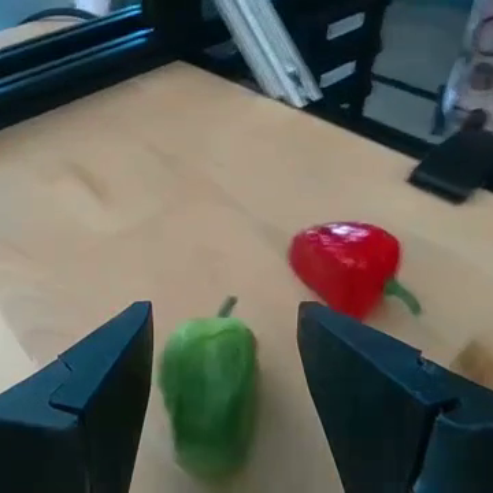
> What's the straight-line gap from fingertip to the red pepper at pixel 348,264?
45 mm
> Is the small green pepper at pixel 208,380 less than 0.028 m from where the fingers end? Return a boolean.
True
